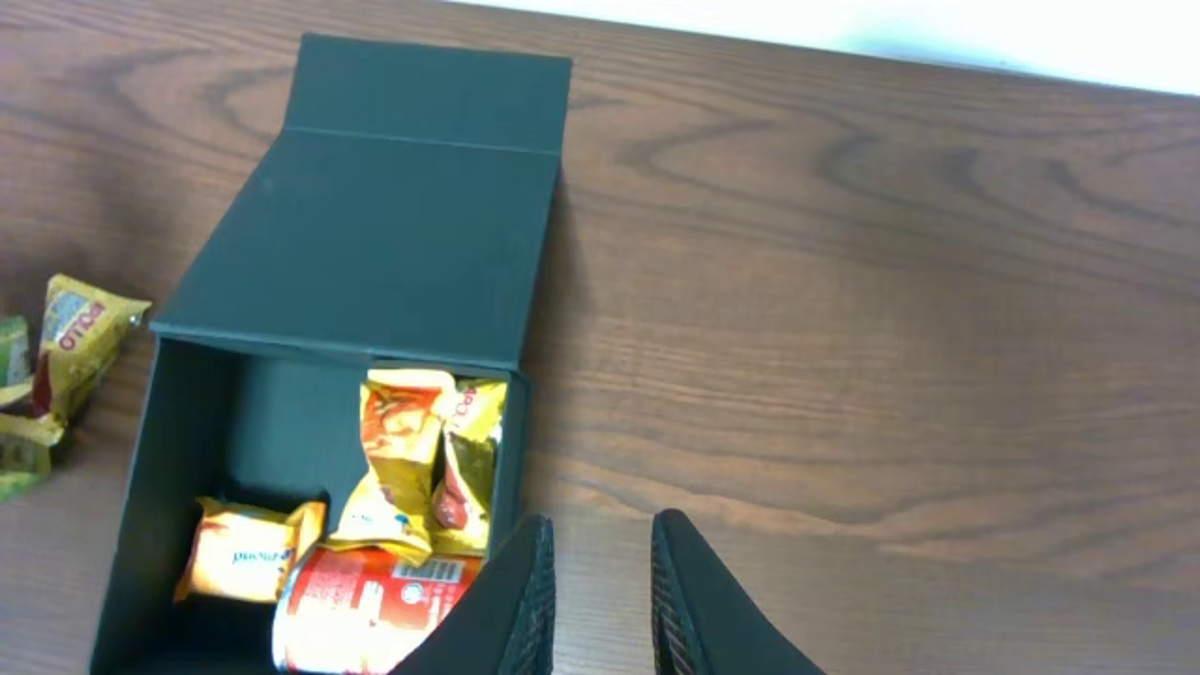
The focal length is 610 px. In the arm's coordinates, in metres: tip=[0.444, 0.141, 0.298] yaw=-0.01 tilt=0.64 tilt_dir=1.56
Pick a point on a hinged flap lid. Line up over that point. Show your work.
Hinged flap lid: pixel (405, 207)
Where the gripper would land: (593, 489)
Offset right in the image ≈ -0.123 m
Offset up in the image ≈ 0.177 m
Image right, in the arm's axes = (cos(yaw), sin(yaw)) = (cos(-0.01), sin(-0.01)) = (1.000, -0.010)
Image up, in the arm's axes = (-sin(yaw), cos(yaw)) = (0.010, 1.000)
Move = offset right · image right + offset up · image up = -0.123 · (1.000, -0.010) + 0.177 · (0.010, 1.000) = (-0.121, 0.178) m
New position = tip + move = (0.444, 0.141) + (-0.121, 0.178) = (0.323, 0.319) m
Length of the move = √((-0.121)² + 0.178²) = 0.215 m
Lined up before the move (within 0.02 m)? 0.215 ≥ 0.02, so no
